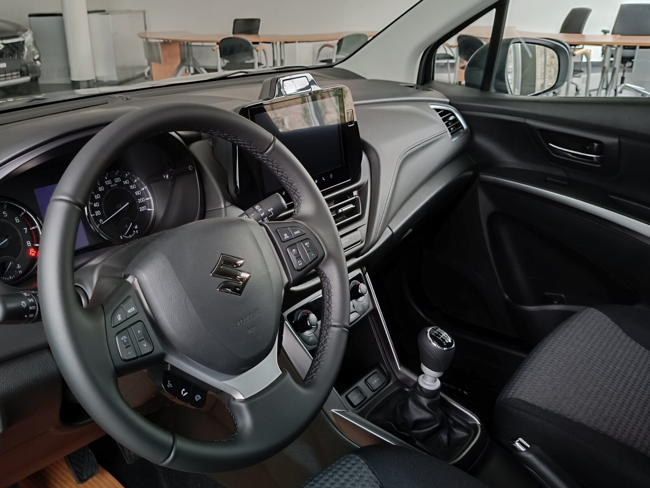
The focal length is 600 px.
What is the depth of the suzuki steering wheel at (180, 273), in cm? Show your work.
Endpoints: (192, 103), (195, 474)
Physical size ≈ 38.6 cm
Size in the image = √((195 - 192)² + (474 - 103)²) = 371 px
Distance = focal length × physical size / size in the image = 600 × 38.6 / 371 = 62.4 cm
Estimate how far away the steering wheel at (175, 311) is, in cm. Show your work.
Endpoints: (193, 102), (193, 473)
Physical size ≈ 38.7 cm
Size in the image = 473 - 102 = 371 px
Distance = focal length × physical size / size in the image = 600 × 38.7 / 371 = 62.6 cm
